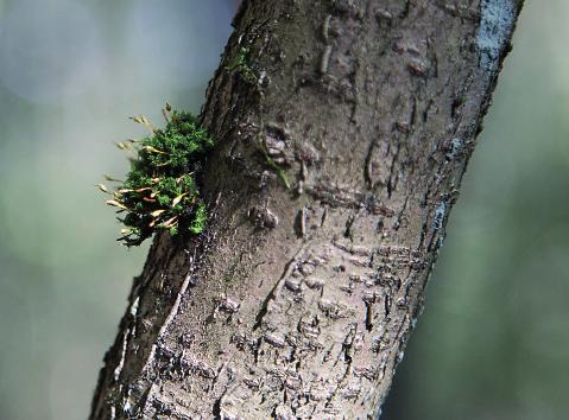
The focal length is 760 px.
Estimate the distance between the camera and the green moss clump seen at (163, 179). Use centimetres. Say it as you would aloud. Thirteen centimetres
